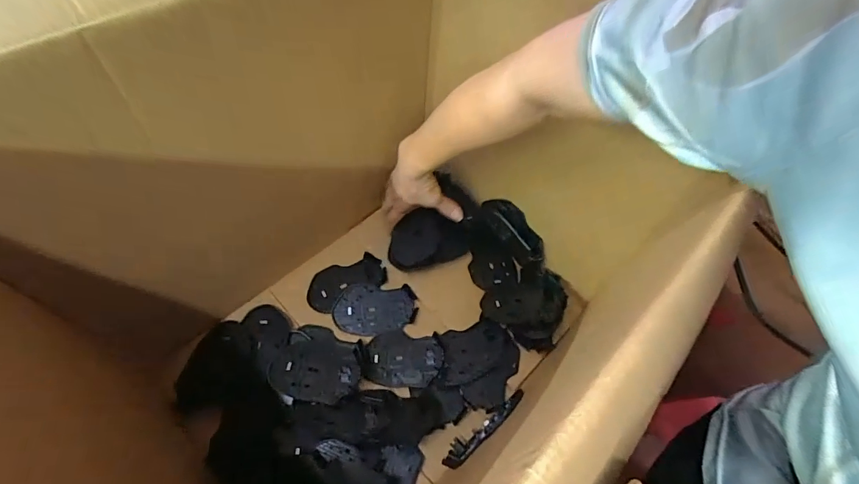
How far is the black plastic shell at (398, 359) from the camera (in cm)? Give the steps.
Edges: (363, 359), (444, 359)
True size ≈ 10.9 cm
Size in pixels = 444 - 363 = 81 px
Focal length ≈ 410 px
Distance = focal length · true size / size in pixels = 410 · 10.9 / 81 = 55.2 cm
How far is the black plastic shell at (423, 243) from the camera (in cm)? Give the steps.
Edges: (389, 244), (470, 243)
True size ≈ 12.3 cm
Size in pixels = √((470 - 389)² + (244 - 243)²) = 81 px
Distance = focal length · true size / size in pixels = 410 · 12.3 / 81 = 62.3 cm
